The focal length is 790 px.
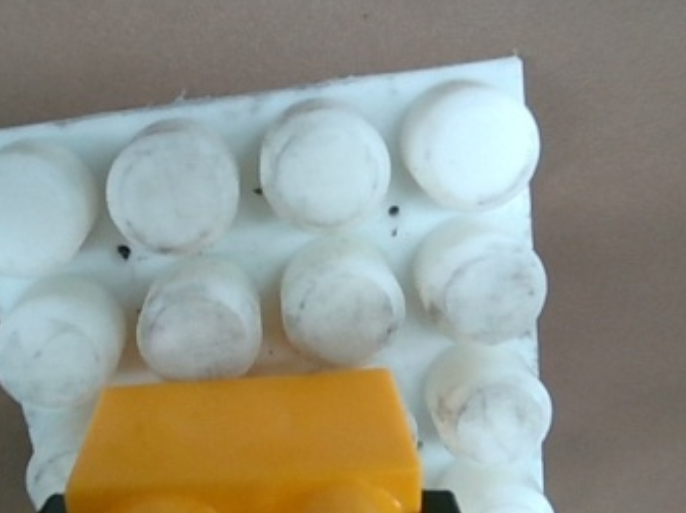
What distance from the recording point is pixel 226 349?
0.16 m

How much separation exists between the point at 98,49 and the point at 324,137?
0.179 ft

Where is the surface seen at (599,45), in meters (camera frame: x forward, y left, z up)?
(0.178, -0.057, 0.047)

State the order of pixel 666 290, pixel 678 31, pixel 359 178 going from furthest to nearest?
pixel 666 290
pixel 678 31
pixel 359 178

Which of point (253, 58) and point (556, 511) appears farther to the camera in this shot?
point (556, 511)

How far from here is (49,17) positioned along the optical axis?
161 millimetres

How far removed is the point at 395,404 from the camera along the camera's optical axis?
0.16 metres

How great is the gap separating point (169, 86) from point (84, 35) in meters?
0.02

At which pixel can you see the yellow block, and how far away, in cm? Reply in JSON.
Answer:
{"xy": [249, 511], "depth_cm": 13.6}

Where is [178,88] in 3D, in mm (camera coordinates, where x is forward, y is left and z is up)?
(169, 36, 37)

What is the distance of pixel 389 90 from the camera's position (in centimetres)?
16.6

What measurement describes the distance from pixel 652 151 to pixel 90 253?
13.0 cm

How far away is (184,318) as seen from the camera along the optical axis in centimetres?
15.8

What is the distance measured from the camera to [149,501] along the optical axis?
0.437 feet

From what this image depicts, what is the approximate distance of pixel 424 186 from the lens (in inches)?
6.27

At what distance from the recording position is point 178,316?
0.517ft

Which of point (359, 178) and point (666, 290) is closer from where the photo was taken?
point (359, 178)

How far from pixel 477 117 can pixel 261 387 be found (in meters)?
0.07
